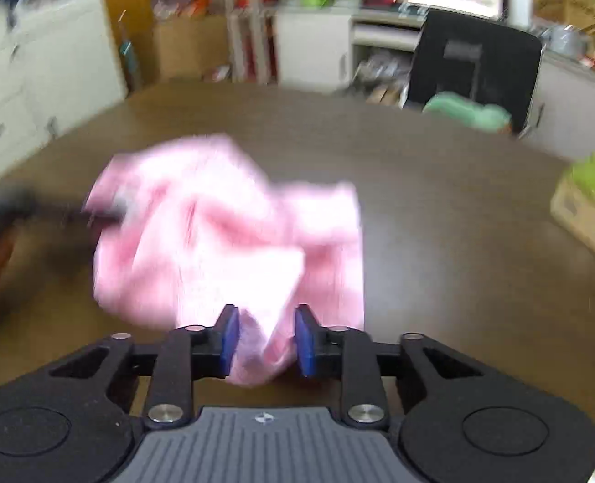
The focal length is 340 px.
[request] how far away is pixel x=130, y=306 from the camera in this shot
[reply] 0.225 meters
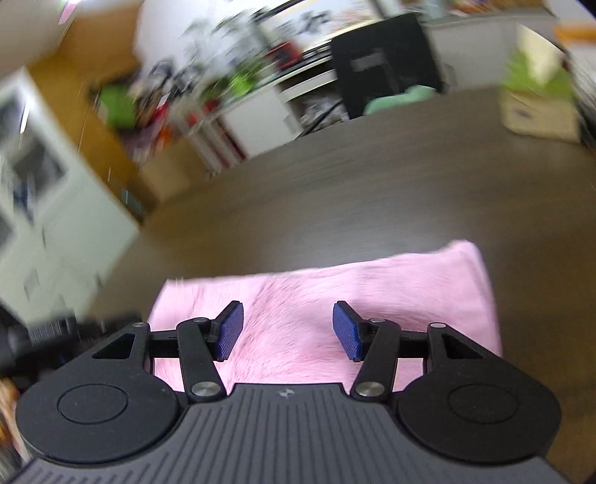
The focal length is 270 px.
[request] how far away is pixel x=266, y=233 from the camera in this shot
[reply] 0.262 meters
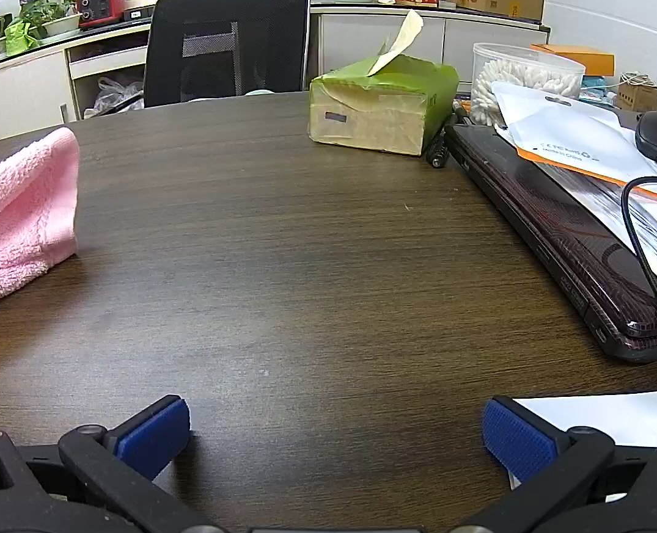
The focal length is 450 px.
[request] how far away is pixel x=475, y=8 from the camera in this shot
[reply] 1.382 meters
